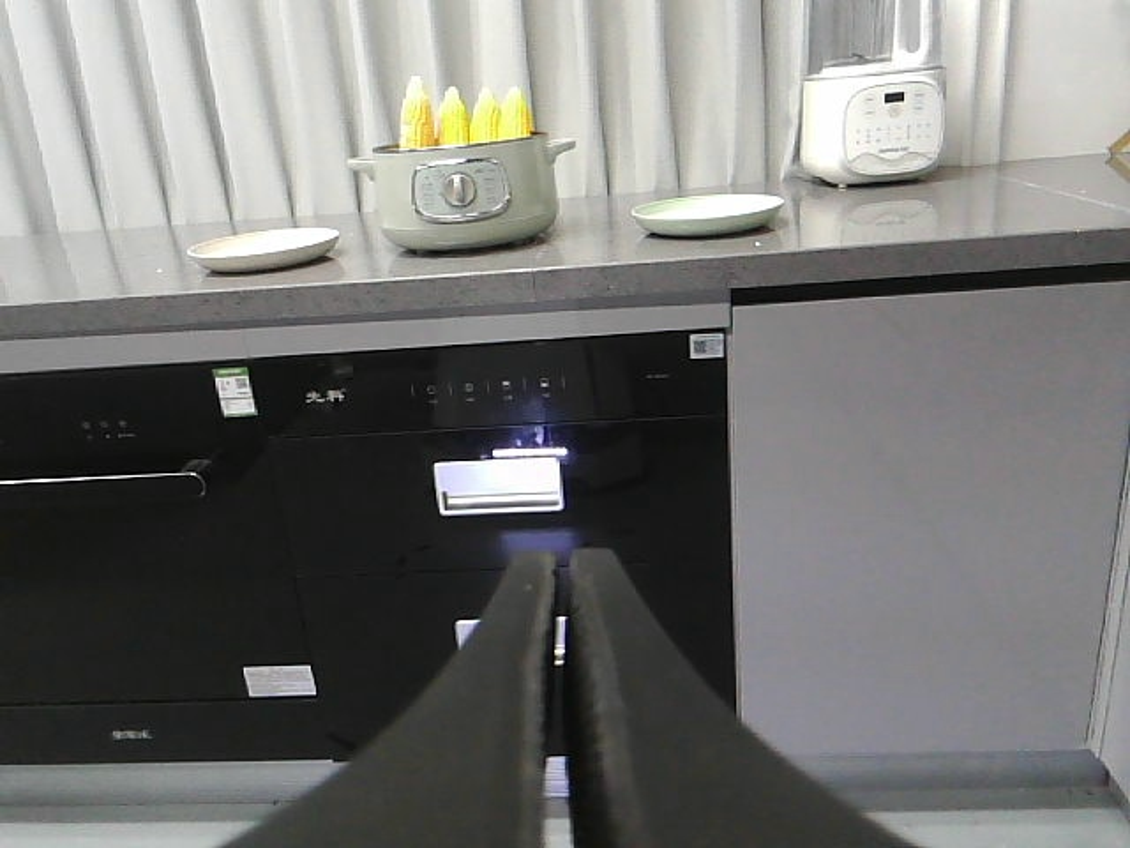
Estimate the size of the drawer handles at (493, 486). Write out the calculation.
Physical size: about 16.6 cm
Opposite edges: (435, 489), (562, 483)
Size in the image = sqrt((562 - 435)^2 + (489 - 483)^2) = 127 px
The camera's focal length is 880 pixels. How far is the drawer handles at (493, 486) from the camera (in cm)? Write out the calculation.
Depth = focal length * physical size / size in the image = 880 * 16.6 / 127 = 115.0 cm
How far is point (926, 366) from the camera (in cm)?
102.8
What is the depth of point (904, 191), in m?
1.32
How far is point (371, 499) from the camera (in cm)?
115.2
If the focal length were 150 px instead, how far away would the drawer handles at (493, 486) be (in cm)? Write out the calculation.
Depth = focal length * physical size / size in the image = 150 * 16.6 / 127 = 19.6 cm
